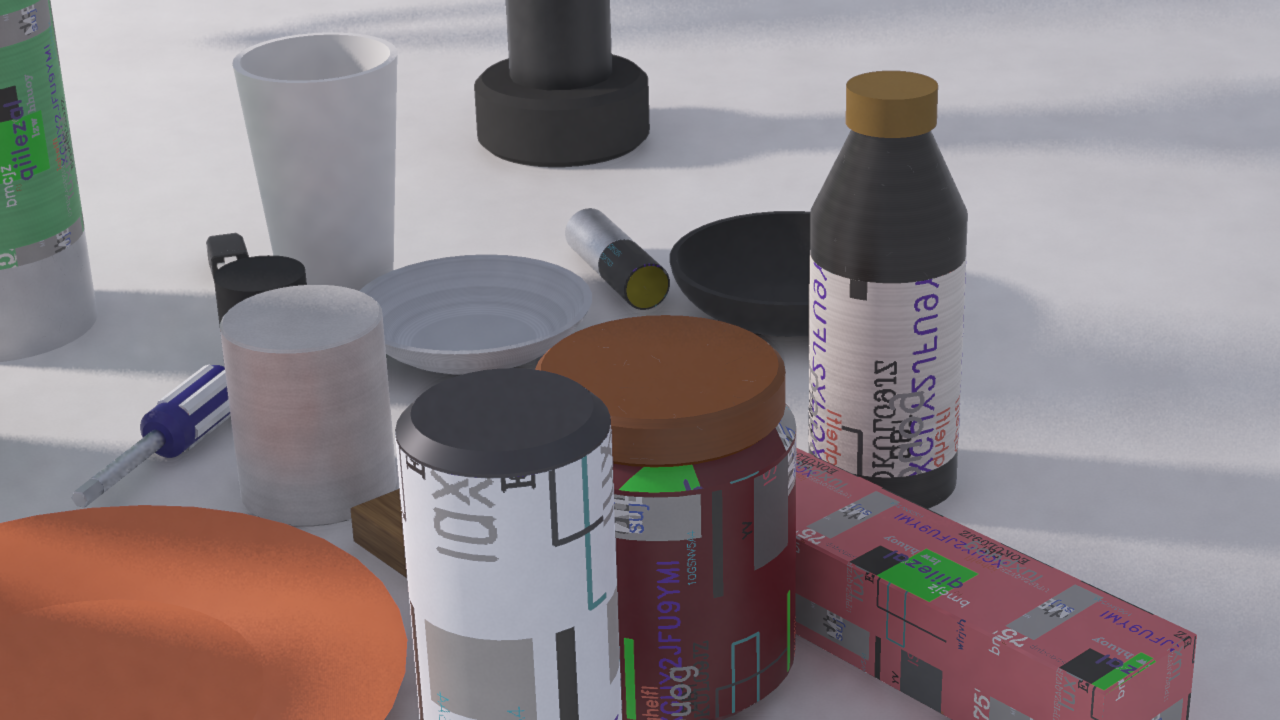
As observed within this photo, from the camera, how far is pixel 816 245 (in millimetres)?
715

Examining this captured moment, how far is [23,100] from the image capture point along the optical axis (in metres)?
0.836

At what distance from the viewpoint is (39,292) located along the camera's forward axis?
86.7 cm

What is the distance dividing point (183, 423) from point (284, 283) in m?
0.072

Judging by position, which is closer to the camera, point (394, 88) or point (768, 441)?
point (768, 441)

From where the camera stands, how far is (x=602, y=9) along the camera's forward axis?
1049mm

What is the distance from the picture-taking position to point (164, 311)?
91.2cm

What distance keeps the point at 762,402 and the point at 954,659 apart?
97 mm

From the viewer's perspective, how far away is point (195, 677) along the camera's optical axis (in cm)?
65.4

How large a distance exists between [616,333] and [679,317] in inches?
0.85

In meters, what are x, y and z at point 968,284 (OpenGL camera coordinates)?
(0.140, 0.032, -0.915)

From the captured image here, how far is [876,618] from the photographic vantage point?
641 mm

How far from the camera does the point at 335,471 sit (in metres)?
0.735

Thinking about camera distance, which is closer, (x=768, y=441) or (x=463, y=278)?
(x=768, y=441)

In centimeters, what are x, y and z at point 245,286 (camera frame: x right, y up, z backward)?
(-15.1, 2.8, -82.0)

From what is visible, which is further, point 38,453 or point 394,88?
point 394,88

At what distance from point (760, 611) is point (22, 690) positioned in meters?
0.227
